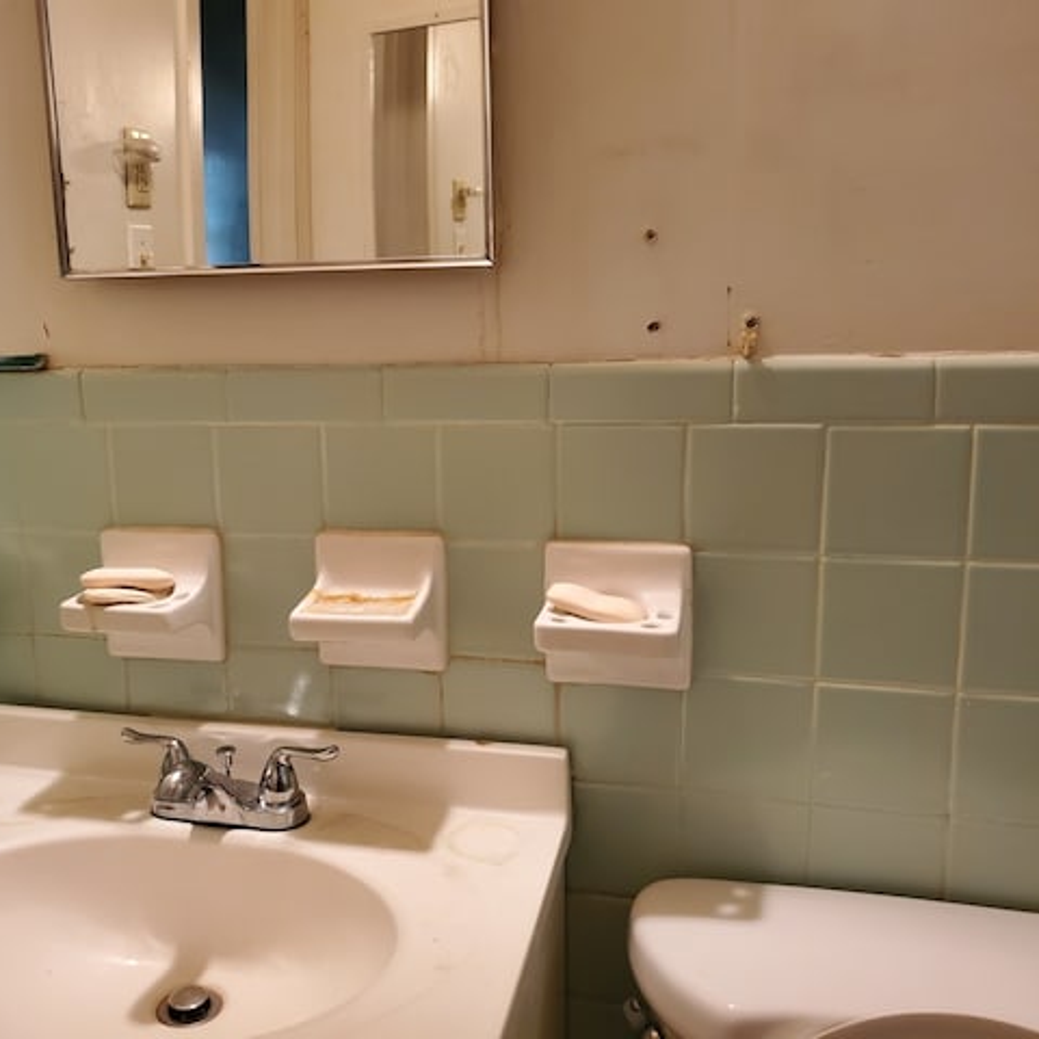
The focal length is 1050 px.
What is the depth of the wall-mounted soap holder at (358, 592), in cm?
98.3
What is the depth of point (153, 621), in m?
1.040
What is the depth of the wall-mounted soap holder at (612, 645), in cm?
91.9
